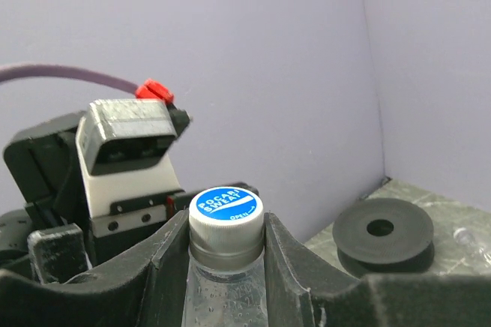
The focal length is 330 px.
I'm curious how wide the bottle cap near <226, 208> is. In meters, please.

0.028 m

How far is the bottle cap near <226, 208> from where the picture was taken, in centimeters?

12.5 cm

